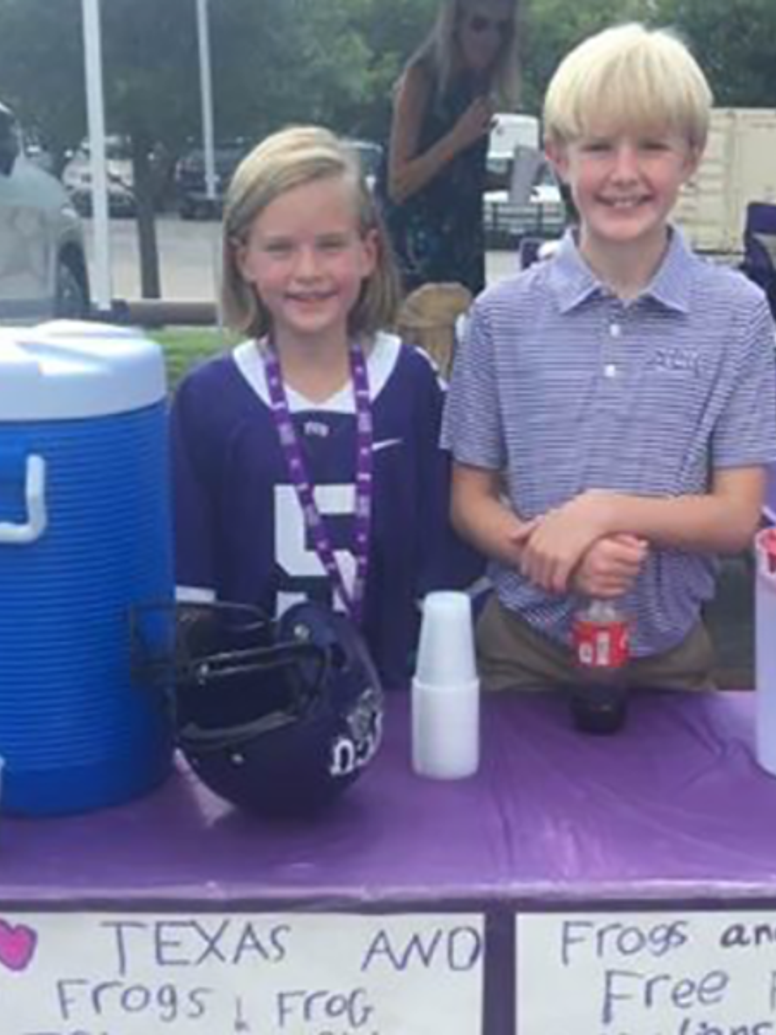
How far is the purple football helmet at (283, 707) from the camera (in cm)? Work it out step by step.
Edges: (171, 707), (384, 709)
Physical size ≈ 20.8 cm
Apparent size = √((384 - 171)² + (709 - 707)²) = 213 px
Focal length ≈ 1550 px
Depth = focal length · physical size / apparent size = 1550 · 20.8 / 213 = 151.4 cm
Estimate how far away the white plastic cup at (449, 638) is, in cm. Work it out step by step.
Edges: (439, 590), (445, 686)
Physical size ≈ 10.2 cm
Apparent size = √((445 - 439)² + (686 - 590)²) = 96 px
Depth = focal length · physical size / apparent size = 1550 · 10.2 / 96 = 164.7 cm
